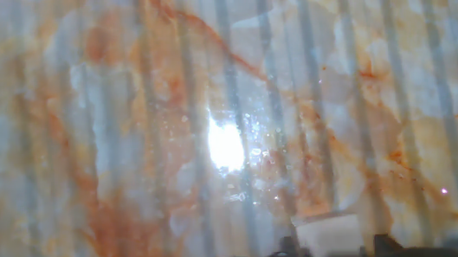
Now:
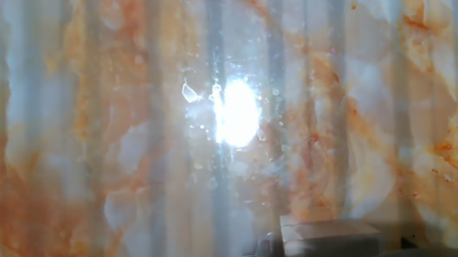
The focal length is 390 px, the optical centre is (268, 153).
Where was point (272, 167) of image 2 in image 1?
[281, 181]
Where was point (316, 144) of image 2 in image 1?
[309, 162]
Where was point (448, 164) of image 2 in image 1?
[400, 166]
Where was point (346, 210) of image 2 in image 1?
[335, 205]
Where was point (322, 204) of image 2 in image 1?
[318, 203]
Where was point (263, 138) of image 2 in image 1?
[273, 162]
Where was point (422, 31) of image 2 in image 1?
[372, 79]
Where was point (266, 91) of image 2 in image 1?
[271, 130]
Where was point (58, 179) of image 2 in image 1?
[136, 206]
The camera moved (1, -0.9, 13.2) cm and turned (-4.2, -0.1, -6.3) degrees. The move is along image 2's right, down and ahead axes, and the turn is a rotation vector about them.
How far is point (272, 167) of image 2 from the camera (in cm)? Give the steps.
Same point in image 1: (281, 181)
Lens distortion: small
With the camera's turn undone = (281, 181) rotated by (4.2, 0.1, 6.3) degrees = (280, 154)
Shift in y = 154 − 167 = -13 px
Pixels from centre = 154 − 153 = 1 px
Depth = (focal length × move down − pixels from centre × move ahead) / shift = (390 × (-0.9) − 1 × 13.2) / (-13) = (-351 − 13.2) / (-13) = -364.2 / (-13) = 28.0 cm
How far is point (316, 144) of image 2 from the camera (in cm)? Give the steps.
Same point in image 1: (309, 162)
Lens distortion: small
With the camera's turn undone = (309, 162) rotated by (4.2, 0.1, 6.3) degrees = (310, 138)
Shift in x = 310 − 316 = -6 px, too small to triangulate
Depth ≈ 28.6 cm
